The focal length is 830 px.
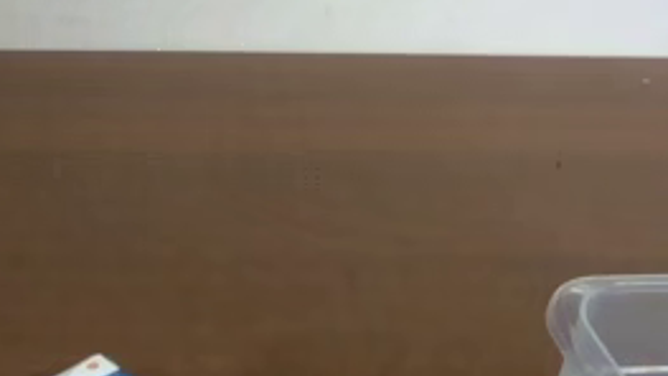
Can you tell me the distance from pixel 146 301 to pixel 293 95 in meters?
0.237

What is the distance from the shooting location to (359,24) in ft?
2.068

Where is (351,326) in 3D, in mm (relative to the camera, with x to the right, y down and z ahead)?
(6, 61, 377)

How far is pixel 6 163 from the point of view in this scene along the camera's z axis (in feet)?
1.477

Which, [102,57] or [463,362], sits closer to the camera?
[463,362]

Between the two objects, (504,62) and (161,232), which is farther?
(504,62)

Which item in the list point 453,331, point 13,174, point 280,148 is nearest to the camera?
point 453,331

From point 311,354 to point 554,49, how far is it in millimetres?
404

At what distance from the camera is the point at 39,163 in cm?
45.5

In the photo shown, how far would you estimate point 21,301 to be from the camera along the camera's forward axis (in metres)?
0.357

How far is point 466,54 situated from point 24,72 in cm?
33.5

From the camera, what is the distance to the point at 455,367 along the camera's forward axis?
1.199ft

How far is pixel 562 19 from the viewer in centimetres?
66.2

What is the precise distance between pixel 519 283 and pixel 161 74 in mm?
287

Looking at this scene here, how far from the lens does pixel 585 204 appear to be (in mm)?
493

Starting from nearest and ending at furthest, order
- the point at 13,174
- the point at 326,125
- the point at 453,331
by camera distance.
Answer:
the point at 453,331
the point at 13,174
the point at 326,125

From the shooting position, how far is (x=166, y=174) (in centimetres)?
46.5

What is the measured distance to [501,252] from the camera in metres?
0.443

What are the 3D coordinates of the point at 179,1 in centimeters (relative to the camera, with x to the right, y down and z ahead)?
(-11.4, -13.7, 59.3)

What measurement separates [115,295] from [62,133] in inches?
6.27

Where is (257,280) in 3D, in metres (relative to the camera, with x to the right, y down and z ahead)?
(-0.037, 0.044, 0.395)

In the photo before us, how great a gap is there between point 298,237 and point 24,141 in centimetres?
18.2

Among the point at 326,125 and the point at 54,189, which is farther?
the point at 326,125
